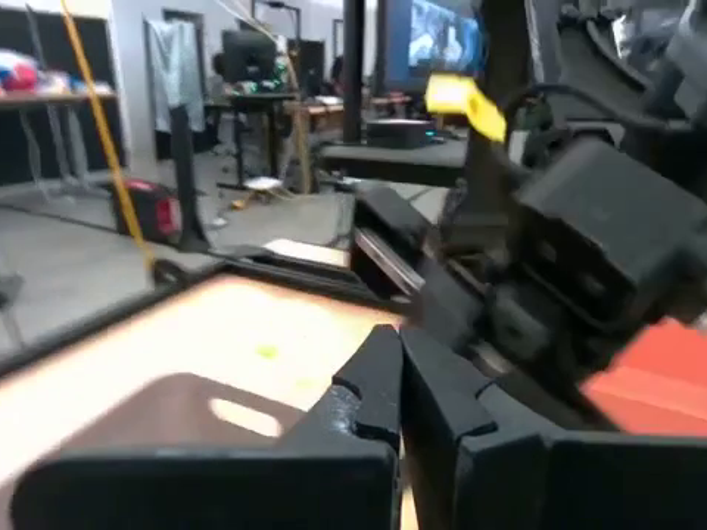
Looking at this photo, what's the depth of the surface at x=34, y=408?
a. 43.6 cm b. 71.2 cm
a.

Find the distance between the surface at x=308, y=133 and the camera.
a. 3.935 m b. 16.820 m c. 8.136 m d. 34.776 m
a.

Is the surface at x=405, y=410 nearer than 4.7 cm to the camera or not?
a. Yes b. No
b.

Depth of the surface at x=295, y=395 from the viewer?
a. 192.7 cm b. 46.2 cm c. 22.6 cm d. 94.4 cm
b.

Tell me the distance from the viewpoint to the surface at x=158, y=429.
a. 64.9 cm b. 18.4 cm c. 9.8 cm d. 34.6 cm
d.

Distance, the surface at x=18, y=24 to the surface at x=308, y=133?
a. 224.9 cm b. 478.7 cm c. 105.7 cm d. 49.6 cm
a.

